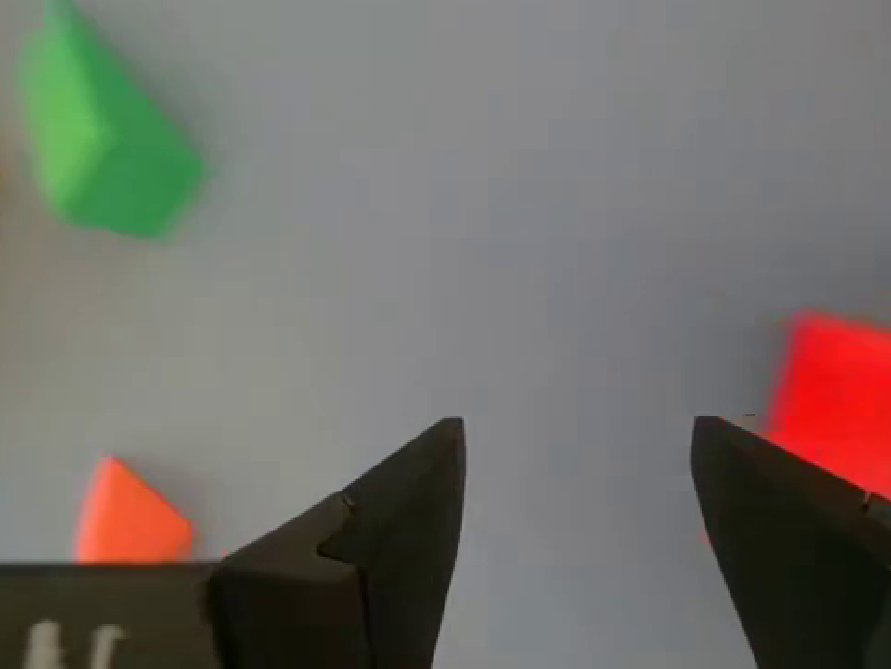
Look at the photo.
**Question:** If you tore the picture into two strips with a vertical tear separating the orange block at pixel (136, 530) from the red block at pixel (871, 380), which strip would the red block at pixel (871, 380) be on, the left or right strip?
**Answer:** Right

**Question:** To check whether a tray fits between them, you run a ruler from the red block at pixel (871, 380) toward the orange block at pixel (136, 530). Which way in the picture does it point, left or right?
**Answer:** Left

